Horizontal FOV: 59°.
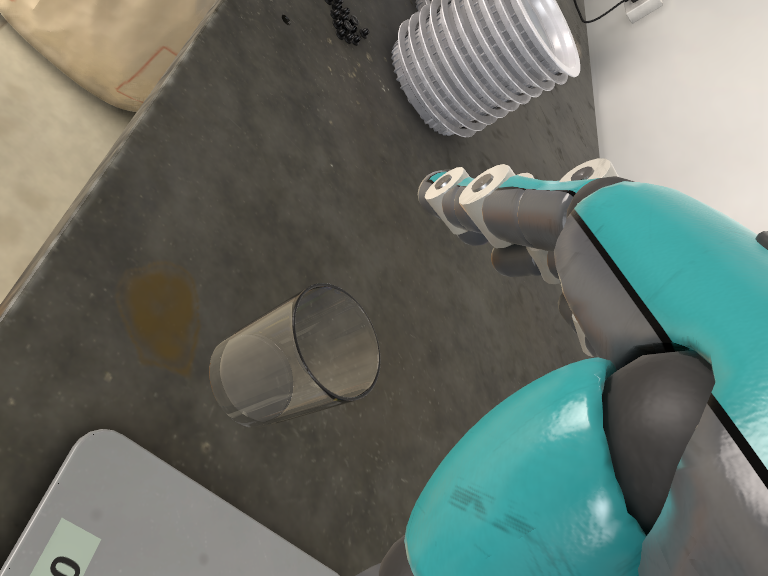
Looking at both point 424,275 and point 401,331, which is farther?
point 424,275

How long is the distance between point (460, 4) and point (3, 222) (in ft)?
2.91

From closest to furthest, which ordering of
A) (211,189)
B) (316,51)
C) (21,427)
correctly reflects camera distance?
(21,427), (211,189), (316,51)

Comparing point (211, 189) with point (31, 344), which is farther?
point (211, 189)

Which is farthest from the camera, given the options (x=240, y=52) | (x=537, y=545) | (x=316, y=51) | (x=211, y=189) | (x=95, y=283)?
(x=316, y=51)

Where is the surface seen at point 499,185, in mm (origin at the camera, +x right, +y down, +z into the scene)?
(19, -17, 112)

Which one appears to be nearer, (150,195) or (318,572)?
(318,572)

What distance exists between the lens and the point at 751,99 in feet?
4.30

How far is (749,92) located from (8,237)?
1407 millimetres

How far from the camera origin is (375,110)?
0.78 meters

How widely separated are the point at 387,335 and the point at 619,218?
22.30 inches

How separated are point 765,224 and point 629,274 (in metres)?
1.21

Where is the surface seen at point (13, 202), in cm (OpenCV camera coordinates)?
(-66.8, -15.4, 122.8)

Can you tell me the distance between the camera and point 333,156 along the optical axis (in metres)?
0.68

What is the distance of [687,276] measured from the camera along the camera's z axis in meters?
0.06

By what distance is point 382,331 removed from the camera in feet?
2.09

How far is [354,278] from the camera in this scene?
63.3 cm

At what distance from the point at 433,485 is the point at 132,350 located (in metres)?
0.40

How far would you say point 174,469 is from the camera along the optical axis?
0.40 metres

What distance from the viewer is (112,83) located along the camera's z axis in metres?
1.41

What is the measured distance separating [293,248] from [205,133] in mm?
117

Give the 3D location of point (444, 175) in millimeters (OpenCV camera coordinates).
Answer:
(12, -22, 135)

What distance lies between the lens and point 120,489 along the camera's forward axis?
1.215 ft
